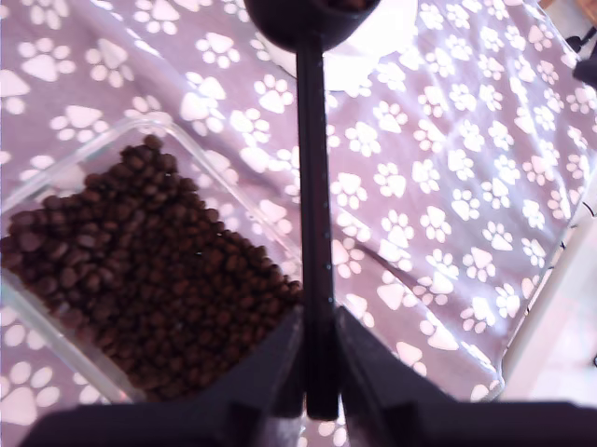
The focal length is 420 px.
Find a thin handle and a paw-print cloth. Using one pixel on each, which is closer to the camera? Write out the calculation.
Thin handle: pixel (318, 277), depth ≈ 12.0 cm
Paw-print cloth: pixel (463, 146), depth ≈ 41.7 cm
Depths: 12.0 < 41.7
Closer: thin handle
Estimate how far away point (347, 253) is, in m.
0.329
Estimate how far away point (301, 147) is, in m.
0.131
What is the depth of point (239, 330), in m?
0.243
